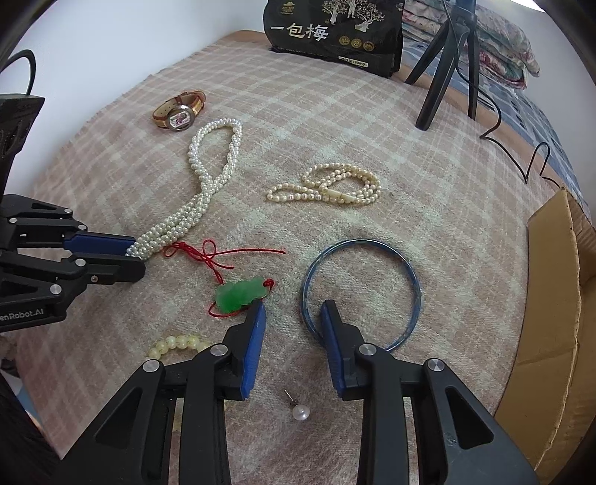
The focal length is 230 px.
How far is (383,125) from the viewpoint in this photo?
0.191 meters

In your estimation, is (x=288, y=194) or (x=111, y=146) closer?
(x=288, y=194)

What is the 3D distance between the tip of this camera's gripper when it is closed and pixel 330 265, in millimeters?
33

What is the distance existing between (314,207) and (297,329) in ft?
0.256

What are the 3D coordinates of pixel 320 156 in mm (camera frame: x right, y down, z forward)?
(21, -71, 169)

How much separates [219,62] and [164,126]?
20.8cm

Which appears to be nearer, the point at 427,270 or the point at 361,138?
the point at 427,270

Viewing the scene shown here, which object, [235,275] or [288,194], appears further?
[288,194]

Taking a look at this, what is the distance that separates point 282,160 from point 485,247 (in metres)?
0.175

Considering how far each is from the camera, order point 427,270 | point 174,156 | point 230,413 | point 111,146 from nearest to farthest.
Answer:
point 230,413
point 427,270
point 174,156
point 111,146

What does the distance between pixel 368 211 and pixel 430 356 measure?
0.101 metres

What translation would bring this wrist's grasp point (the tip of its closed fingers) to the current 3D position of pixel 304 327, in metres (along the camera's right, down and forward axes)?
(0.005, 0.005, -0.013)

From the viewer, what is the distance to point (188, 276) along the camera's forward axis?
13.0 cm

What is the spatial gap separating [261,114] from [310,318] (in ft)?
0.628

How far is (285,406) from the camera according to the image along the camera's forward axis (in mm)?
98

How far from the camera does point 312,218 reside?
145 millimetres

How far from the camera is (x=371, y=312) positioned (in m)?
0.118

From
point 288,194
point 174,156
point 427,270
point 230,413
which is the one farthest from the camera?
point 174,156

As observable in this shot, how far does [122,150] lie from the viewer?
0.192 m

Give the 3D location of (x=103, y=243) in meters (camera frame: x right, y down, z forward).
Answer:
(-0.129, -0.003, 0.117)

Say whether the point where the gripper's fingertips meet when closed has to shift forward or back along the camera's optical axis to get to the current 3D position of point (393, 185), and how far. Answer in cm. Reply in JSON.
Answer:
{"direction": "forward", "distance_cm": 2.6}

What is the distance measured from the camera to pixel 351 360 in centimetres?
7.3

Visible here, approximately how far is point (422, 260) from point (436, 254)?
0.046ft

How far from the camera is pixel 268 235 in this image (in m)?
0.140

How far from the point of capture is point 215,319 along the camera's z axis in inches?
4.68

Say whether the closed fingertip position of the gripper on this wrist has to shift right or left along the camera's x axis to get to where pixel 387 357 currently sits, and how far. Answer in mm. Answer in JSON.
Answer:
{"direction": "right", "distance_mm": 33}

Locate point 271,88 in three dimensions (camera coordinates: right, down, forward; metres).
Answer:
(-0.026, -0.188, 0.224)
